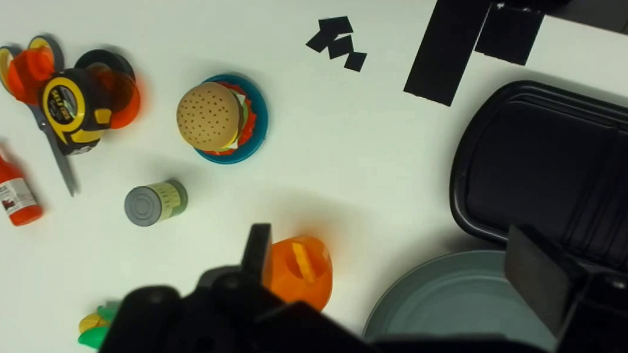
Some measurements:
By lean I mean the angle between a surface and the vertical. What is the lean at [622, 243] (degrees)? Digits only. 88
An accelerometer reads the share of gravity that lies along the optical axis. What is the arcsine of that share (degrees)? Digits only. 78
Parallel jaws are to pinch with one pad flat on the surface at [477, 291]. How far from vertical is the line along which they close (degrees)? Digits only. 5
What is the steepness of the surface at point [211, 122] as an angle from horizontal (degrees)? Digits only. 12
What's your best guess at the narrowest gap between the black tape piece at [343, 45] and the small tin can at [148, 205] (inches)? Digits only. 8.7
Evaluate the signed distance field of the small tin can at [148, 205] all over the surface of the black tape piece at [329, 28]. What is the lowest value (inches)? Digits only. 8.4
